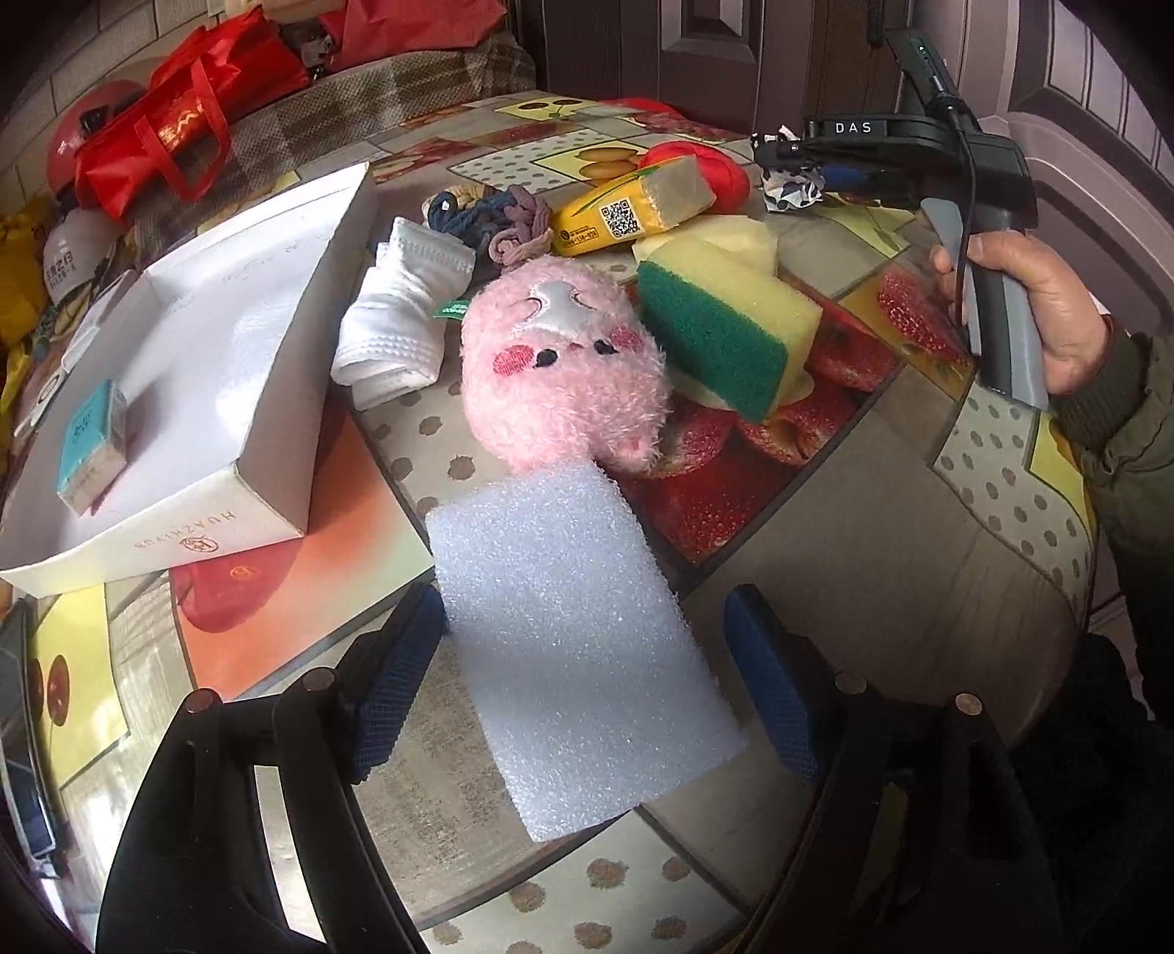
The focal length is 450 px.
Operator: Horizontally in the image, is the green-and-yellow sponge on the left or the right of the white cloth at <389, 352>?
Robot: right
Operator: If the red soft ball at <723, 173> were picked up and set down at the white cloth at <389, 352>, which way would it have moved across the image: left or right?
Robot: left
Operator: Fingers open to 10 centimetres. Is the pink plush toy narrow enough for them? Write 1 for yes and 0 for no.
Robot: 1
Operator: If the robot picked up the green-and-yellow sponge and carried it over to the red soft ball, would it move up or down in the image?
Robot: up
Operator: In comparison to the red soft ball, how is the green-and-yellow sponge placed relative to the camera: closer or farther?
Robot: closer
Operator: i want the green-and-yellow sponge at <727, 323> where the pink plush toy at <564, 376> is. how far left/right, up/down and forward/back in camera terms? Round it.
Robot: left: 5 centimetres, down: 2 centimetres, back: 1 centimetre
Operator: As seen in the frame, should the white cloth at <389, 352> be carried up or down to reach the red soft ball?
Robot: up
